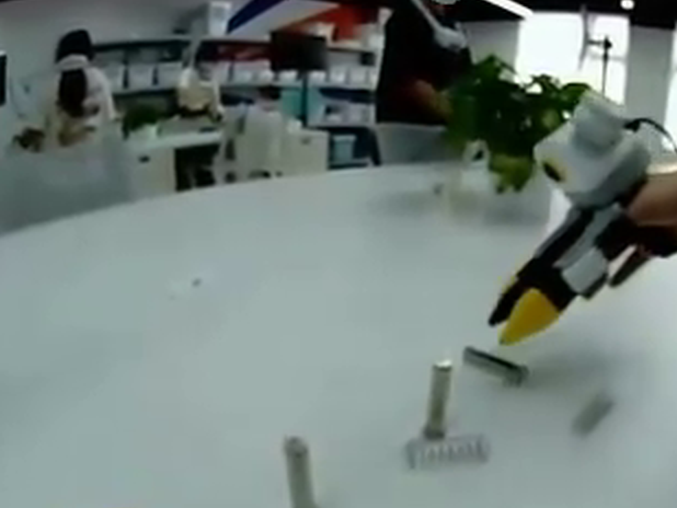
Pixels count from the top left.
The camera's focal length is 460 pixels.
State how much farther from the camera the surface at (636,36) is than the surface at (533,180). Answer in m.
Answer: 2.994 metres.
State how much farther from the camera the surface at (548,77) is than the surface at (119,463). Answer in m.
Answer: 0.547 metres.
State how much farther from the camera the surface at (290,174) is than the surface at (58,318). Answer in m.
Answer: 2.641 metres.
